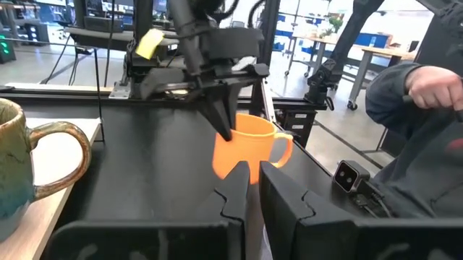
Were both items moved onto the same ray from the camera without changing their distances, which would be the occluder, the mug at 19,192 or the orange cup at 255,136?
the mug
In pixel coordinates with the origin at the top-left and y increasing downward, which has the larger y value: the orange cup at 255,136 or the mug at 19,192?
the mug
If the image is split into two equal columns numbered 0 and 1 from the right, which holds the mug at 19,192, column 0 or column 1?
column 1
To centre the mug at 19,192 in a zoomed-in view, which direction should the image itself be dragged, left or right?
right
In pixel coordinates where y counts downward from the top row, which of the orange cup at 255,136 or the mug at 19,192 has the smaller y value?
the orange cup
